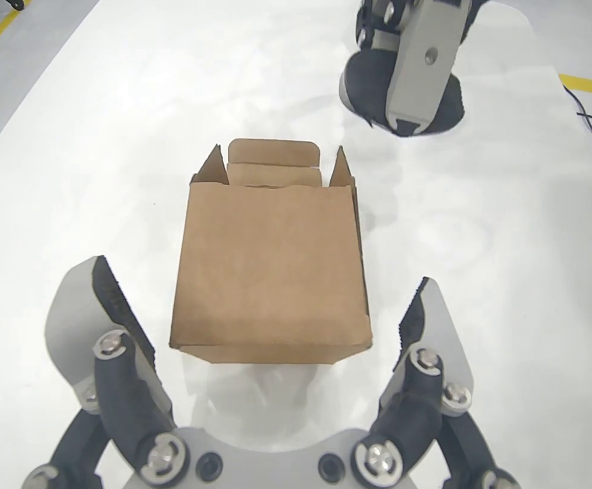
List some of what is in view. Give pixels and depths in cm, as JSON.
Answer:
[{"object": "carton", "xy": [266, 268], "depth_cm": 12.2}]

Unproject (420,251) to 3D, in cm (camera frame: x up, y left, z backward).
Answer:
(-0.6, -9.5, -22.5)

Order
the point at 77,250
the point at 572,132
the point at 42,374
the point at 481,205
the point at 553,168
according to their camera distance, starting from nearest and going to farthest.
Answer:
the point at 42,374
the point at 77,250
the point at 481,205
the point at 553,168
the point at 572,132

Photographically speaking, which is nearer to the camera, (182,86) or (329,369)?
(329,369)

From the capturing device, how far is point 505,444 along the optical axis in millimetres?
166

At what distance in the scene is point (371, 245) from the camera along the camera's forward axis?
0.734ft

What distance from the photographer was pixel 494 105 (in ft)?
1.027

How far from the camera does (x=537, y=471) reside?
159mm

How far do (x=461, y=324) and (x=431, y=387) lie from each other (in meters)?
0.147

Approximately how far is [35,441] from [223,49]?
1.275 feet

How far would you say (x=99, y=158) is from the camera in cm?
24.4

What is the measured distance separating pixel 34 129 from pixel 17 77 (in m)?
1.636

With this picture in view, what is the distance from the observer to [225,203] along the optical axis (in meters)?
0.135

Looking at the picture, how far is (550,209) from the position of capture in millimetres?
255

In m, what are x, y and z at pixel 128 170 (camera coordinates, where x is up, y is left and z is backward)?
(0.064, 0.145, -0.240)

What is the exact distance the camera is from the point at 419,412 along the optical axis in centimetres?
6.9

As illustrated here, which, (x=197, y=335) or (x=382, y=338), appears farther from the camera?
(x=382, y=338)

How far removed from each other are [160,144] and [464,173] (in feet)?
0.894
